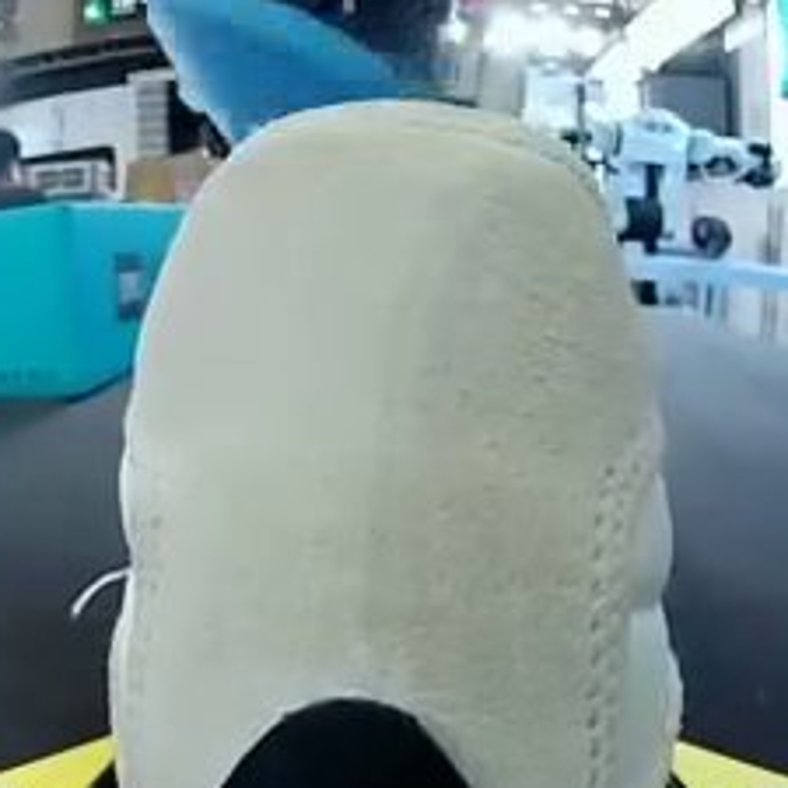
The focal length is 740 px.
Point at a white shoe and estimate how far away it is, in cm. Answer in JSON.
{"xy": [394, 436], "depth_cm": 7.3}
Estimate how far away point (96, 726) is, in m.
0.17
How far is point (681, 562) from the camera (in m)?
0.26
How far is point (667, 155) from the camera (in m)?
2.75
